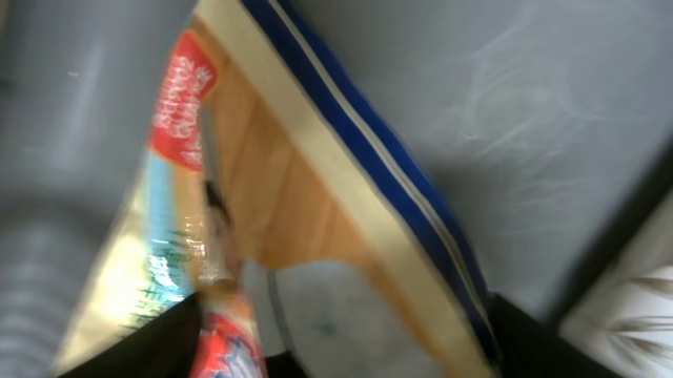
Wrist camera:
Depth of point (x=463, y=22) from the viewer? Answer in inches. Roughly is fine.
around 3 in
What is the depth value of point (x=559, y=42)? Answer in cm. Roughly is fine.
around 8 cm
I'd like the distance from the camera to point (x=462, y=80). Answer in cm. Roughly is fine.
around 9 cm
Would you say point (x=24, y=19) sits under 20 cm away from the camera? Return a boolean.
true
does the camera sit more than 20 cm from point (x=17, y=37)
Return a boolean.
false
